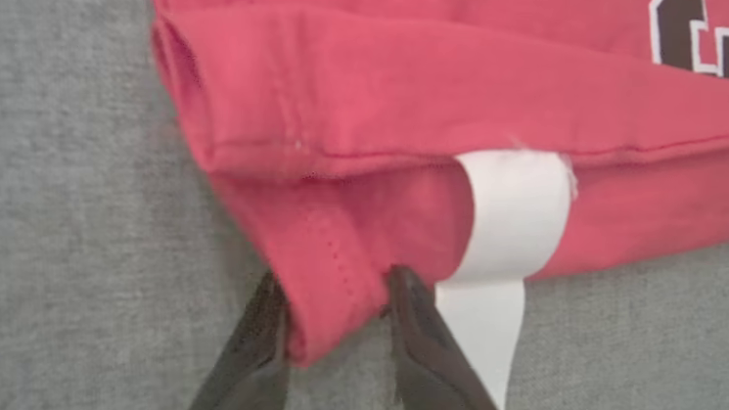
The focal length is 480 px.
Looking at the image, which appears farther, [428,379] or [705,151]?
[705,151]

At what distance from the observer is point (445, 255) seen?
3.70 inches

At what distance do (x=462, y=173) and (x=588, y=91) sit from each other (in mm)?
42

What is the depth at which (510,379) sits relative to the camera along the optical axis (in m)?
0.122

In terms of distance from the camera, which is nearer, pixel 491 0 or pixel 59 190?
pixel 59 190

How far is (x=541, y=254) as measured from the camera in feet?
0.325

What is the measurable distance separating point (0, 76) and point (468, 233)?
86 millimetres

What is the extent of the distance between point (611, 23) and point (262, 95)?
0.357ft

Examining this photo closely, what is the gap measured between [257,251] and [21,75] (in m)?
0.049

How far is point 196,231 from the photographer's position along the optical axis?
0.088 metres

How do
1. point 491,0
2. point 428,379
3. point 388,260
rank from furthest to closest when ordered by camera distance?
point 491,0
point 388,260
point 428,379

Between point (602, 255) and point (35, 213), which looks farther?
point (602, 255)

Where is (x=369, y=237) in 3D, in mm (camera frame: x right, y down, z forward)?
(1, 6, 95)

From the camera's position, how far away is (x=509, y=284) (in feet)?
0.336

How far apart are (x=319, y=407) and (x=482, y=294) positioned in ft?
0.138

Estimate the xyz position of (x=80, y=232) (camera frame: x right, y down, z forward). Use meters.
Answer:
(-0.049, 0.005, 0.080)

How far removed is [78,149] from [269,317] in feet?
0.145

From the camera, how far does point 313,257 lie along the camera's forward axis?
8.7cm

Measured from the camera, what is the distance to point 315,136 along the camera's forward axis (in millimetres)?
79

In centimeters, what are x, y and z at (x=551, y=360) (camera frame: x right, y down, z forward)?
(5.0, 4.2, 12.8)

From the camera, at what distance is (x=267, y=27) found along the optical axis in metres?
0.077

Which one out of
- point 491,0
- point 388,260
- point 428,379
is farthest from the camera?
point 491,0

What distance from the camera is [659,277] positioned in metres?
0.147
